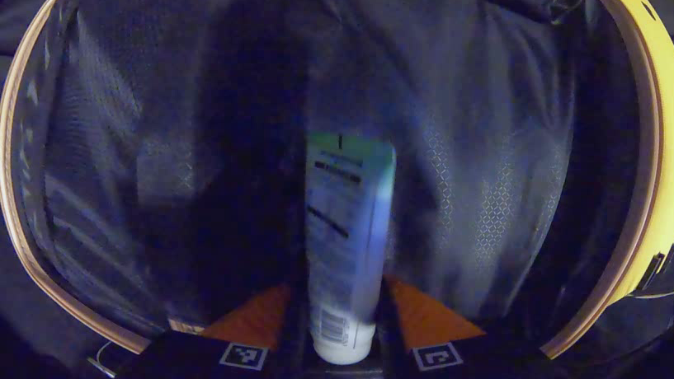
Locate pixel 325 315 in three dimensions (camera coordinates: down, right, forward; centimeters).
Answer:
(6.0, -0.5, 9.9)

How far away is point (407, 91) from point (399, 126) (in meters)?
0.023

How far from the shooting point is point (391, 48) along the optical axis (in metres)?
0.125

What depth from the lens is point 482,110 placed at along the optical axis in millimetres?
140

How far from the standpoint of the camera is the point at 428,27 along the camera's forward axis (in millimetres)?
124

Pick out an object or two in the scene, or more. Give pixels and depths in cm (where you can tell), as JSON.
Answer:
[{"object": "white tube", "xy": [347, 236], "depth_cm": 8.7}, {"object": "suitcase", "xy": [648, 113]}]

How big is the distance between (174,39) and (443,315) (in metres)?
0.204

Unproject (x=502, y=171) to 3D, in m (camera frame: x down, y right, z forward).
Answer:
(-0.011, 0.110, 0.150)

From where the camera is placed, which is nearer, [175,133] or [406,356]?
[406,356]

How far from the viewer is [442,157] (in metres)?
0.143

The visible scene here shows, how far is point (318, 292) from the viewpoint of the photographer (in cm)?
10.0

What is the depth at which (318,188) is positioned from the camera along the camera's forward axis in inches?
3.58

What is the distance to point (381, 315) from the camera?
3.88 inches

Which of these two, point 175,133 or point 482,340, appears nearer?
point 482,340

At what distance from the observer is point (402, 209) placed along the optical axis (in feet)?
0.485

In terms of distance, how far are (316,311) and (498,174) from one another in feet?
0.468

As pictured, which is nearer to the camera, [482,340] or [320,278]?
[482,340]

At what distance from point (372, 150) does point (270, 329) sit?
8.2 cm
